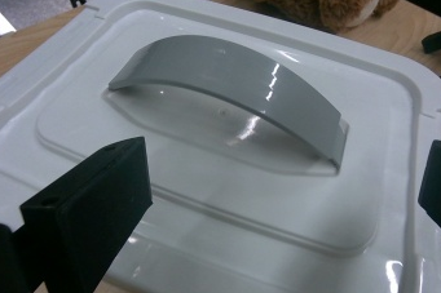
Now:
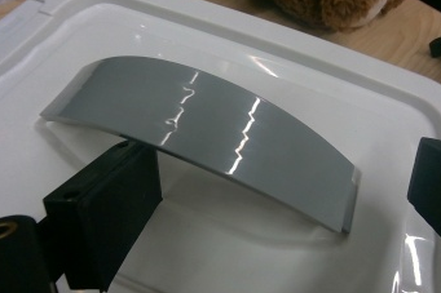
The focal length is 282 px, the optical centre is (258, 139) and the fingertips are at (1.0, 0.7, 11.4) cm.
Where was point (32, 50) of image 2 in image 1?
[92, 45]
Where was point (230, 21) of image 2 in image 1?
[243, 18]
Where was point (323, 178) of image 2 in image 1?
[318, 121]
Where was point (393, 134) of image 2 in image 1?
[378, 100]
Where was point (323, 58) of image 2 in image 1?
[319, 45]
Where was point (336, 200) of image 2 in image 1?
[329, 139]
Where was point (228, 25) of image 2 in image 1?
[241, 21]
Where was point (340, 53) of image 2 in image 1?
[332, 40]
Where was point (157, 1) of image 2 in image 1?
[184, 6]
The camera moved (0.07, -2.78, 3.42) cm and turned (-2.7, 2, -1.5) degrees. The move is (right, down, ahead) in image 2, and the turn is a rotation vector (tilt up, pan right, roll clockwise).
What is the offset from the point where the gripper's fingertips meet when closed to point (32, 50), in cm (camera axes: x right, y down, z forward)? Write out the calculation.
Match in image 1: (92, 45)
Lens distortion: small
With the camera's turn undone = (92, 45) rotated by (2.7, -2, 1.5) degrees = (78, 23)
Disparity in x = 78 − 32 = 46 px
Pixels from centre = 78 − 258 = -180 px
Depth = (focal length × move right − pixels from centre × move ahead) ÷ disparity = (282 × 0.07 − (-180) × 3.42) ÷ 46 = (19.74 − (-615.6)) ÷ 46 = 635.34 ÷ 46 = 13.8 cm
Right of the camera = (x − centre x) × depth ÷ focal length = (32 − 258) × 13.8 ÷ 282 = -11.1 cm
Down from the camera = (y − centre y) × depth ÷ focal length = (50 − 139) × 13.8 ÷ 282 = -4.4 cm
Offset = (right, down, depth) − fingertips = (-11.1, -4.4, 13.8) − (1.0, 0.7, 11.4) = (-12.1, -5.1, 2.4) cm
Between the fingers? no
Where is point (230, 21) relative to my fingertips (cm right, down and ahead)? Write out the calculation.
Match in image 1: (243, 18)
Lens distortion: small
With the camera's turn undone = (243, 18) rotated by (2.7, -2, 1.5) degrees = (236, 1)
Disparity in y = 1 − 21 = -20 px
Pixels from centre = 1 − 139 = -138 px
Depth = (focal length × move down − pixels from centre × move ahead) ÷ disparity = (282 × (-2.78) − (-138) × 3.42) ÷ (-20) = (-783.96 − (-471.96)) ÷ (-20) = -312 ÷ (-20) = 15.6 cm
Right of the camera = (x − centre x) × depth ÷ focal length = (230 − 258) × 15.6 ÷ 282 = -1.5 cm
Down from the camera = (y − centre y) × depth ÷ focal length = (21 − 139) × 15.6 ÷ 282 = -6.5 cm
Offset = (right, down, depth) − fingertips = (-1.5, -6.5, 15.6) − (1.0, 0.7, 11.4) = (-2.5, -7.2, 4.2) cm
Between the fingers? no
